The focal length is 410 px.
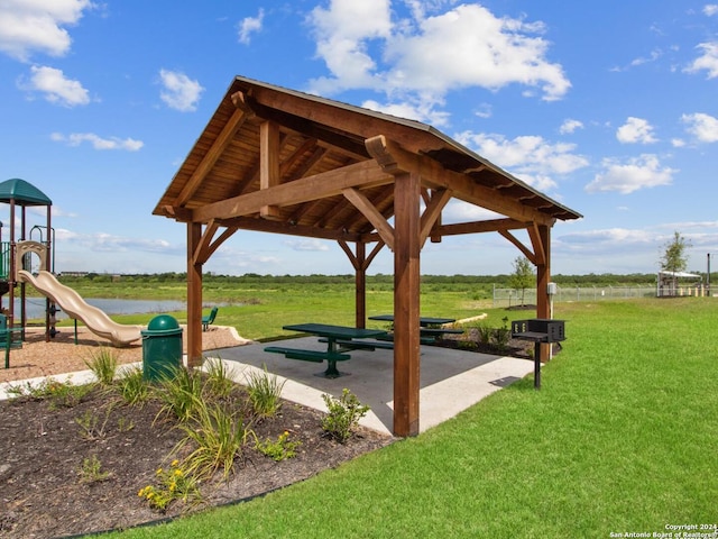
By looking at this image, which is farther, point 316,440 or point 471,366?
point 471,366

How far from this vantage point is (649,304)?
19609 mm

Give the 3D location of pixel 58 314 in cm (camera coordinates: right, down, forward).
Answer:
(-1841, 279, 2541)

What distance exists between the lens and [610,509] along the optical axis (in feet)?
9.70

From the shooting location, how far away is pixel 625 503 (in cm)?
303

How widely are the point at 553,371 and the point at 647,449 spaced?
3179 mm

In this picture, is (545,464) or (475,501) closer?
(475,501)

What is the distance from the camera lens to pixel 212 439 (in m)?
3.65

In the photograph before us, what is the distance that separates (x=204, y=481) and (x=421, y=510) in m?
1.76

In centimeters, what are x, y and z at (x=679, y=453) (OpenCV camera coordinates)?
(299, 171, 387)

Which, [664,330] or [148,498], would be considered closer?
[148,498]

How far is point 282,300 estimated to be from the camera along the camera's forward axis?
1367 inches

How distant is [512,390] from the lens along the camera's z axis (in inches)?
235

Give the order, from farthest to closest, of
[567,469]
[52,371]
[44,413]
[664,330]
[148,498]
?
[664,330], [52,371], [44,413], [567,469], [148,498]

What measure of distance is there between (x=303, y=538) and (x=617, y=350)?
8.29 m

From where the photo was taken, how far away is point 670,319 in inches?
560

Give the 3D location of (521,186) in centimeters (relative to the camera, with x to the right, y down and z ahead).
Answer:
(230, -117, 588)

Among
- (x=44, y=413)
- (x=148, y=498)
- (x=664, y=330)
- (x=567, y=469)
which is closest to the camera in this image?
(x=148, y=498)

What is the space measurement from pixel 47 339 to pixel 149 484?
373 inches

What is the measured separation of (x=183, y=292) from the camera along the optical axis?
183ft

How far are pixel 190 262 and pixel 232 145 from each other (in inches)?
93.8

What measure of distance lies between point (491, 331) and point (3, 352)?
1132 centimetres

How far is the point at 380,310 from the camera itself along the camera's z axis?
827 inches
